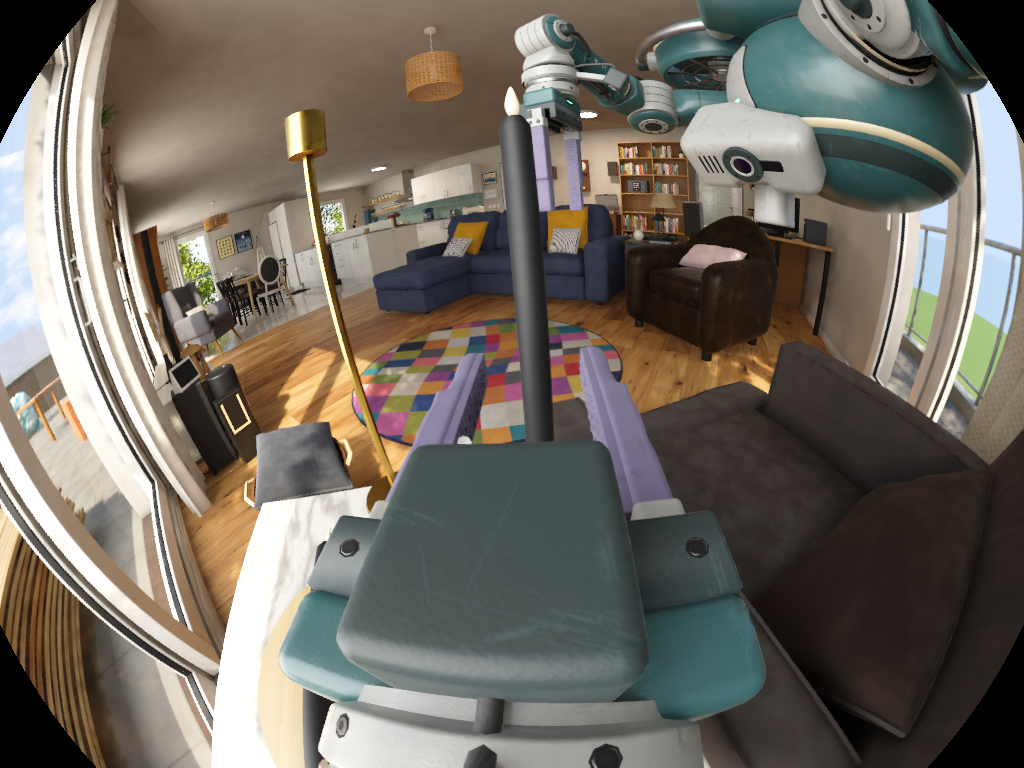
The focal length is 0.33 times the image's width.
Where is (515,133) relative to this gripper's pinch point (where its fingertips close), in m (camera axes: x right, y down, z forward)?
(-0.009, -0.116, -0.029)

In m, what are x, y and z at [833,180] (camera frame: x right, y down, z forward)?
(0.284, -0.180, 0.165)

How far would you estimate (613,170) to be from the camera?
524.0 centimetres

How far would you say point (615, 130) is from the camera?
194.26 inches

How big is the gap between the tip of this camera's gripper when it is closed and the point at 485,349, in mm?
2046

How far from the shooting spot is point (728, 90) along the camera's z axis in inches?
7.86

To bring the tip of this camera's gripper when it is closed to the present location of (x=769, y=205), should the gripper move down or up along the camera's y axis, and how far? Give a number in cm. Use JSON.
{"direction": "up", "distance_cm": 16.7}

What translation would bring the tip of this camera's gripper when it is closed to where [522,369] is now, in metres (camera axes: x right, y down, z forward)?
(-0.004, 0.001, 0.038)

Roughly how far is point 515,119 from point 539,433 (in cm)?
18.9

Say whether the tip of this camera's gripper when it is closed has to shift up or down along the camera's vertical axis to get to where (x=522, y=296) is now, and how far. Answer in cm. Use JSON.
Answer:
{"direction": "up", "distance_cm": 3.8}

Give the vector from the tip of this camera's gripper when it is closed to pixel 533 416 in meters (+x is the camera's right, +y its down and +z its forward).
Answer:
(0.003, 0.030, 0.050)

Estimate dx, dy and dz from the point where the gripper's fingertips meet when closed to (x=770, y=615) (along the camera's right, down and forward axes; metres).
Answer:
(0.268, 0.258, 0.062)

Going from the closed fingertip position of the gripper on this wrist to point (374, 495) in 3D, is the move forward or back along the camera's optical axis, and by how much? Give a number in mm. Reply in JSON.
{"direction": "forward", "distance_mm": 132}

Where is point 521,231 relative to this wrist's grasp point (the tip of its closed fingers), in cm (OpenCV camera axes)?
(-0.5, -6.9, -0.4)

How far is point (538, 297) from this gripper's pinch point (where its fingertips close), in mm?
40

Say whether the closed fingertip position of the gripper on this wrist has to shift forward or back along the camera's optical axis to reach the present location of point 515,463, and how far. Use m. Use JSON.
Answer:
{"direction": "back", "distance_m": 0.122}

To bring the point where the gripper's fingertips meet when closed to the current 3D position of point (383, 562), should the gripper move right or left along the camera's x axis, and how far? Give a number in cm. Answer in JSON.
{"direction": "left", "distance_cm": 2.5}

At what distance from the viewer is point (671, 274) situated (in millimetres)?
1913
